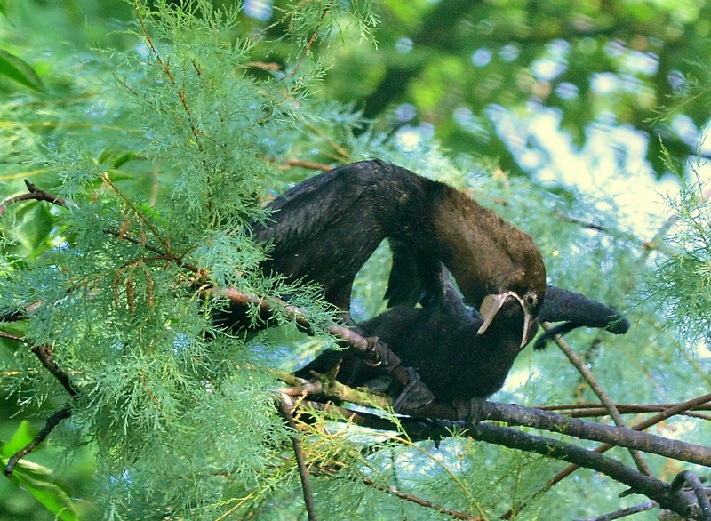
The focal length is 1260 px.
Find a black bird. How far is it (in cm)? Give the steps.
Location: (460, 346)
Opposite edges: (300, 375), (623, 316)
Size in the image = √((623 − 300)² + (375 − 316)²) = 328 px
Actual size ≈ 22.8 cm
Depth = focal length × actual size ÷ size in the image = 1260 × 22.8 ÷ 328 = 87.6 cm
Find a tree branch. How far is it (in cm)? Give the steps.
Location: (532, 445)
Opposite edges: (311, 403), (700, 507)
Size in the image = √((700 − 311)² + (507 − 403)²) = 403 px
Actual size ≈ 27.2 cm
Depth = focal length × actual size ÷ size in the image = 1260 × 27.2 ÷ 403 = 85.0 cm
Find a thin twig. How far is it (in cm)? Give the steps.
Location: (599, 393)
Opposite edges: (546, 322), (651, 475)
Size in the image = √((651 − 546)² + (475 − 322)²) = 186 px
Actual size ≈ 14.0 cm
Depth = focal length × actual size ÷ size in the image = 1260 × 14.0 ÷ 186 = 94.8 cm
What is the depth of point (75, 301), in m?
0.650
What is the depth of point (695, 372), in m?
1.061
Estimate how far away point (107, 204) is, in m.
0.667
